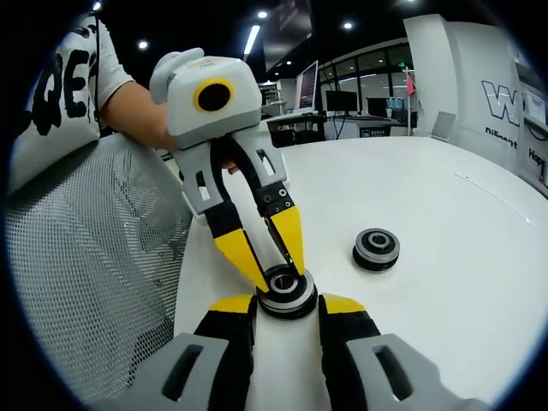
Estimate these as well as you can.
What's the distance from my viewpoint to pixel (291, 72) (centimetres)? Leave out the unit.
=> 382.2
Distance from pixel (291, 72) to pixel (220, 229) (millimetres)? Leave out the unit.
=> 5263
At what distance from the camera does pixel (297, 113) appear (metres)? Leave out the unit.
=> 0.721
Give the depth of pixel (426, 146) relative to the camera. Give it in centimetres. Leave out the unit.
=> 53.5
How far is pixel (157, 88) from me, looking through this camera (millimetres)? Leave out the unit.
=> 91
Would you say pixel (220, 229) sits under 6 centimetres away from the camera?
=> no
